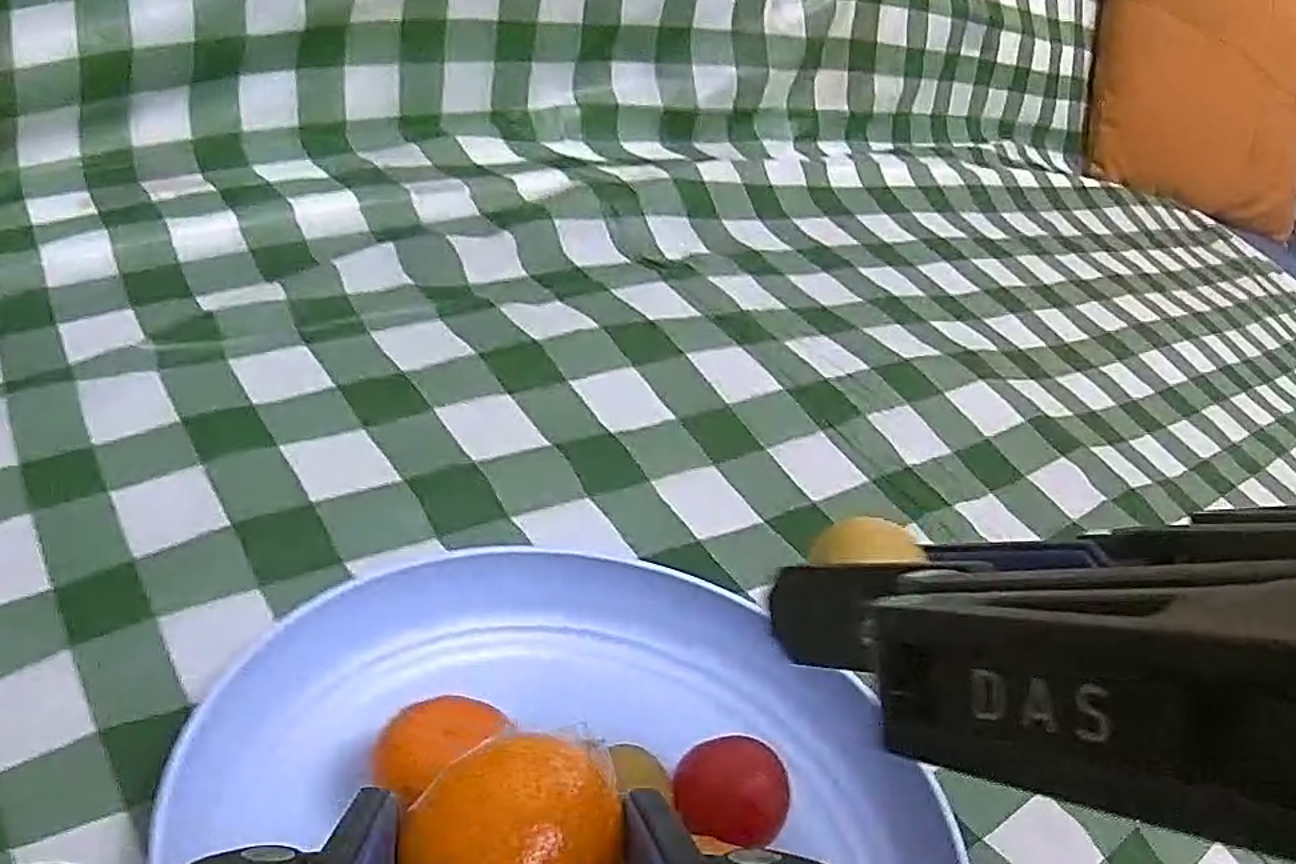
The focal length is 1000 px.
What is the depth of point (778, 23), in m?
0.618
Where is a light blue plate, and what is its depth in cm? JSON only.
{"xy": [658, 659], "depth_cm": 29.3}
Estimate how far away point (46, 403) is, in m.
0.340
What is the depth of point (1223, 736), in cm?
7.5
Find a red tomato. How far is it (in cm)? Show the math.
Pixel: (731, 786)
Edges: (674, 790), (790, 790)
Size in the image = 790 - 674 = 116 px
True size ≈ 3.0 cm
Distance from the camera = focal length × true size / size in the image = 1000 × 3.0 / 116 = 25.9 cm
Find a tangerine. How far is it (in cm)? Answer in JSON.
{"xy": [510, 858], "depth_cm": 12.9}
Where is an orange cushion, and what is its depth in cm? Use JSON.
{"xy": [1206, 75], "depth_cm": 80.8}
